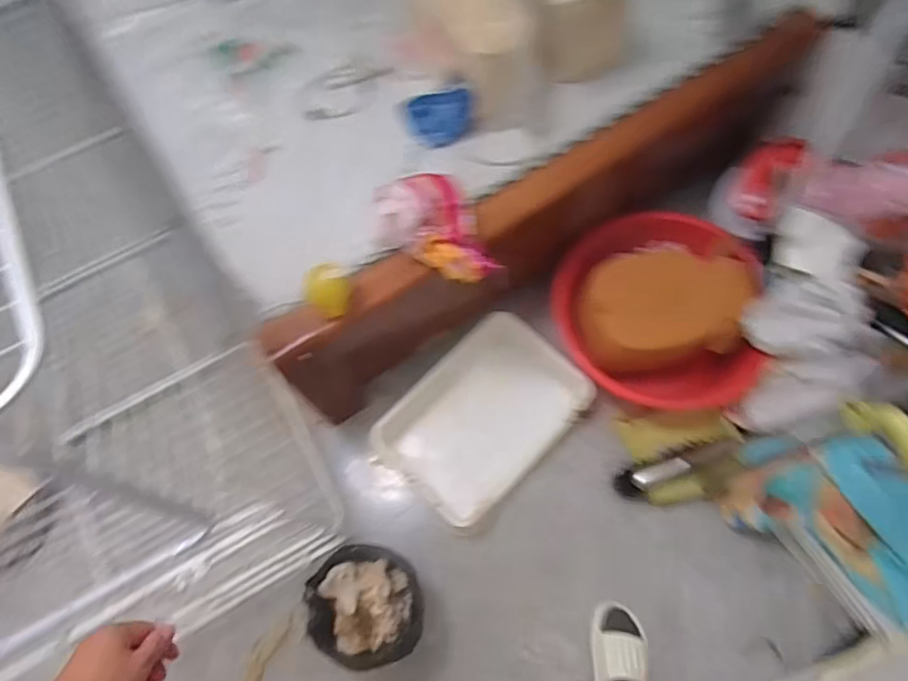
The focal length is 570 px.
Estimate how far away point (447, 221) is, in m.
1.07
